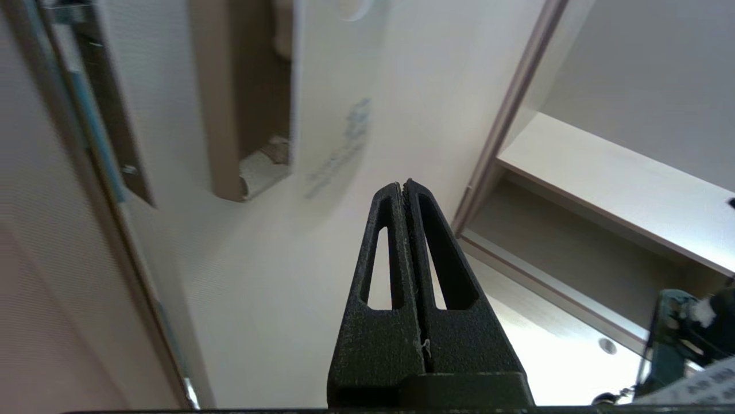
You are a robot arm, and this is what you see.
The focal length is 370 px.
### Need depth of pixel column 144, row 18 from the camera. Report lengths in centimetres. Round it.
15cm

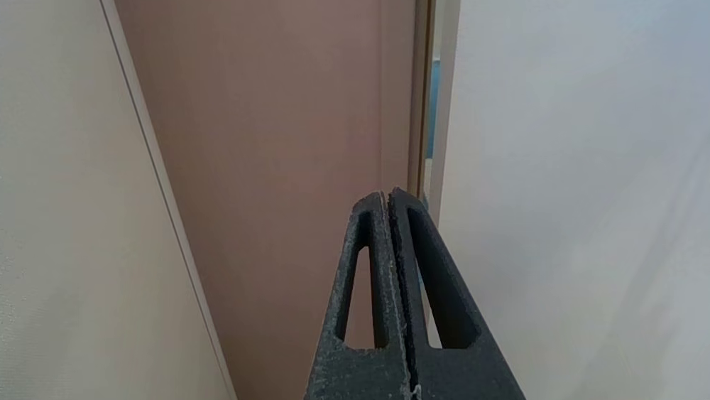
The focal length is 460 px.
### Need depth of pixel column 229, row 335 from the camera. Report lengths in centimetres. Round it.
79cm

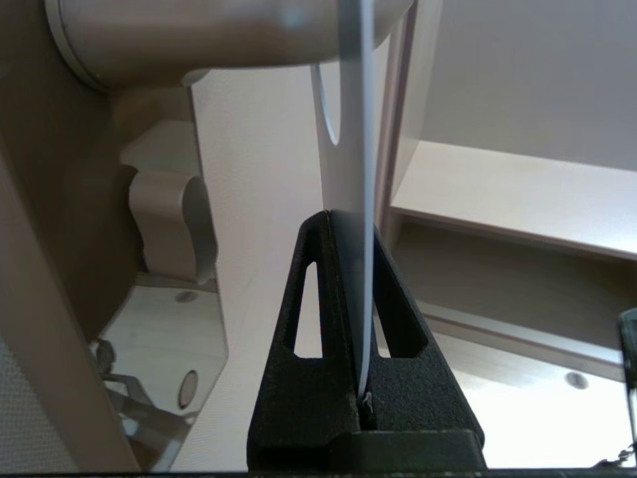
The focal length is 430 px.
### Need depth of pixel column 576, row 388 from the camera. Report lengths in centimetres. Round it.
120cm

